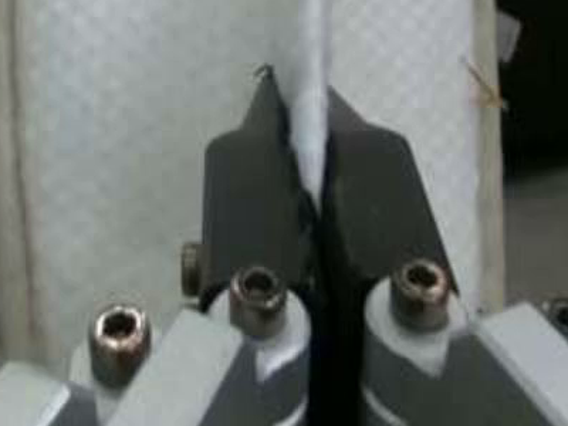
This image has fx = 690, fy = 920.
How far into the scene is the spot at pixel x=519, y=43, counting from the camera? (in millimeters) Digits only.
1935

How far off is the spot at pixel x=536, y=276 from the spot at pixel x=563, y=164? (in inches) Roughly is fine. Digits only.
28

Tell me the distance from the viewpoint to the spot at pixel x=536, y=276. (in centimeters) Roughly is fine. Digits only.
143

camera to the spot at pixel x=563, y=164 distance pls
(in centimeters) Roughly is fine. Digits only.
203

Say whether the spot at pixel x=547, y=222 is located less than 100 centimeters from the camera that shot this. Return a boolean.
false

